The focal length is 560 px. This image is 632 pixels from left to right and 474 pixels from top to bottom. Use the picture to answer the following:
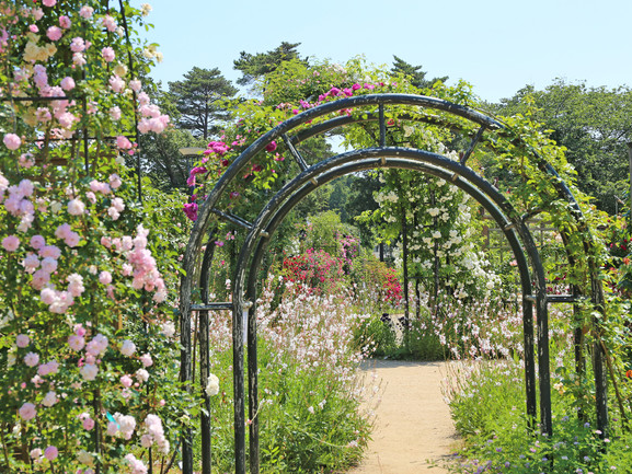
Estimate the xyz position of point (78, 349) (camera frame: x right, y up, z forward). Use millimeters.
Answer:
(-873, -414, 2050)

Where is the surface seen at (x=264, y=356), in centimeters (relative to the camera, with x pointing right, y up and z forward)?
(-48, -111, 521)

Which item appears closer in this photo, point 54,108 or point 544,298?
point 54,108

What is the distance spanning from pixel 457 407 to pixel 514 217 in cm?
194

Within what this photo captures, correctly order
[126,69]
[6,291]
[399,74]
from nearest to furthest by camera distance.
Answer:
[6,291] → [126,69] → [399,74]

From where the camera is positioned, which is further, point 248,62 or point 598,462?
point 248,62

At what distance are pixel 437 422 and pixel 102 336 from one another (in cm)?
380

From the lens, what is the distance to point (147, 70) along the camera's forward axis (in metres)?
2.62

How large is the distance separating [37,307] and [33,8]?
1.17m

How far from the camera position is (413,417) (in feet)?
17.1

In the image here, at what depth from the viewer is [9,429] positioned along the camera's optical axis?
2.67 meters

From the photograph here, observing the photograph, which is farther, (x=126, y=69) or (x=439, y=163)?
(x=439, y=163)

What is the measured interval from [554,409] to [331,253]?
12.3 metres

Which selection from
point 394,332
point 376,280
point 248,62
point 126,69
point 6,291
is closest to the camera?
point 6,291

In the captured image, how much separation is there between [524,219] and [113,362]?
2415mm

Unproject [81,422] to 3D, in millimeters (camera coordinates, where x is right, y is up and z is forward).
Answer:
(-916, -723, 2182)

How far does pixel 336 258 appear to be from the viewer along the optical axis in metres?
12.9

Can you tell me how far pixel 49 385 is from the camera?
6.54 ft

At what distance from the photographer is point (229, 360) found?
4.91 m

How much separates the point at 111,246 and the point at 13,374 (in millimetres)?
638

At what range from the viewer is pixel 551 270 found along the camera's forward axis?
12.8 feet

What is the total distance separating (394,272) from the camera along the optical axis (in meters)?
11.0

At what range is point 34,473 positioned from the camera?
2061mm
